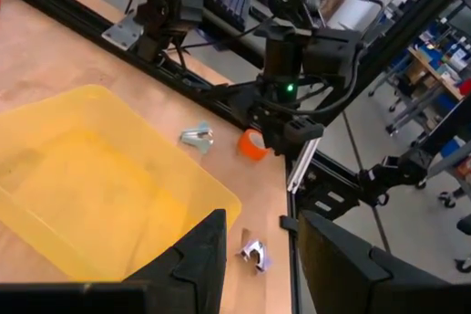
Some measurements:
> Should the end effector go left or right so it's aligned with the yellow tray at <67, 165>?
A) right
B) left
B
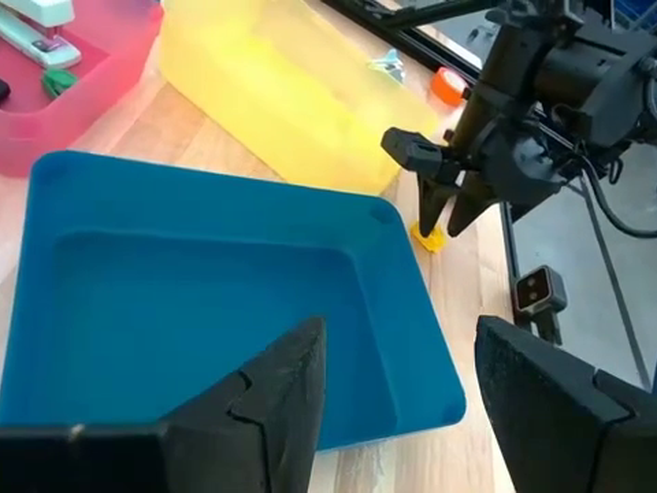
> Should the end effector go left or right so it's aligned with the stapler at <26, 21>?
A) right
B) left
B
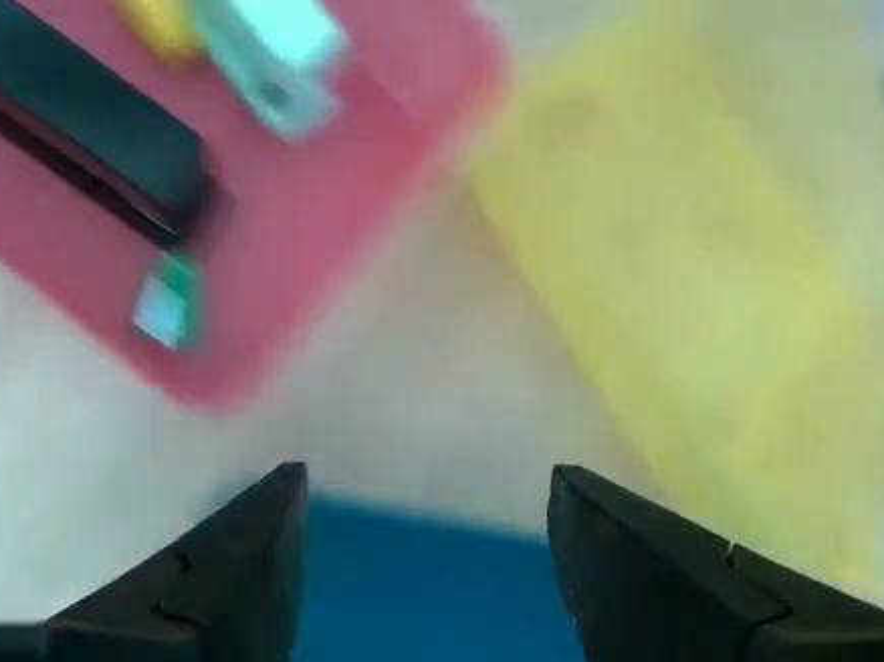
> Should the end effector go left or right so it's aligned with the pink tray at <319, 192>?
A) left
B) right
A
